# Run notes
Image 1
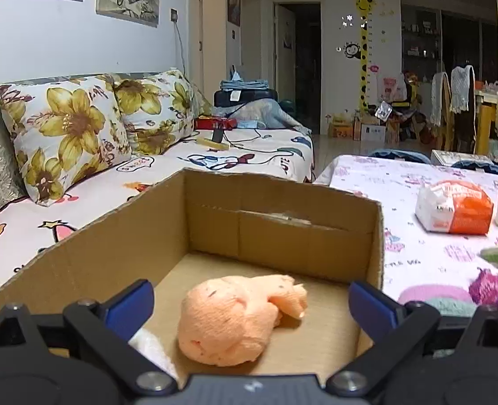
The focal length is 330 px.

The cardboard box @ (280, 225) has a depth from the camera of 0.315m.
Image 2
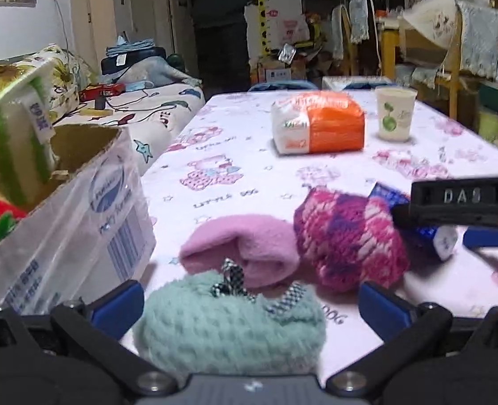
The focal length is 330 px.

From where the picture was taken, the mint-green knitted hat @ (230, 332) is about 0.112m away.
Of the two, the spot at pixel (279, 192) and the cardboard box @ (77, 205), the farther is the spot at pixel (279, 192).
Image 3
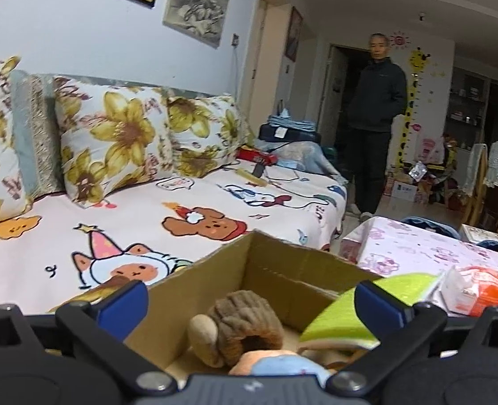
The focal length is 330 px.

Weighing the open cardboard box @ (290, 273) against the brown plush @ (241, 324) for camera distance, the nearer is the brown plush.
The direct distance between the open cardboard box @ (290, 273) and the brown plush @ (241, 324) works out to 0.099m.
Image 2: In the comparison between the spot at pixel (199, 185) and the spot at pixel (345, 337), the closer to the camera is the spot at pixel (345, 337).
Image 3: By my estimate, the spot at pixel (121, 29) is 1.135m from the camera.
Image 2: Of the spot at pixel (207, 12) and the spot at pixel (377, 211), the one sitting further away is the spot at pixel (207, 12).
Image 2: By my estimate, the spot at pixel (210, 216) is 0.315m from the camera.
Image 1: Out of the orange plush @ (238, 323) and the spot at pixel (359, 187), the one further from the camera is the spot at pixel (359, 187).
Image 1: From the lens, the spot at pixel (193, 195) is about 0.336m away.
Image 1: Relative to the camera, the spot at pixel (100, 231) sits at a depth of 0.234m.
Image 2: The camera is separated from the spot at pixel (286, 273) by 0.210m.
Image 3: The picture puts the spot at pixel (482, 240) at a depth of 0.963m.
